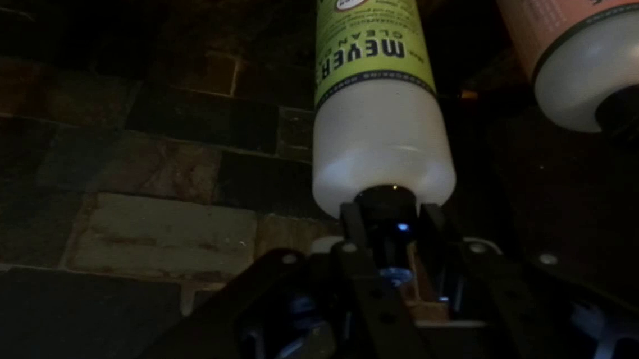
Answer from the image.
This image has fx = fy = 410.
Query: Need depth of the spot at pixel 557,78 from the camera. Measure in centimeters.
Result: 21.1cm
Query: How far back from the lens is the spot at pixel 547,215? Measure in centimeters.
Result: 24.0cm
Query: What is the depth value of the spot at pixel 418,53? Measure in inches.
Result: 7.7in
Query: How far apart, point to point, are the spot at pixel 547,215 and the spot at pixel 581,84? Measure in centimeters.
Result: 7.7cm
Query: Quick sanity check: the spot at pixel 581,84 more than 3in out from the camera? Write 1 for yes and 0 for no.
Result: 1
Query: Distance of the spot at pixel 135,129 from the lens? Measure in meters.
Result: 0.270m
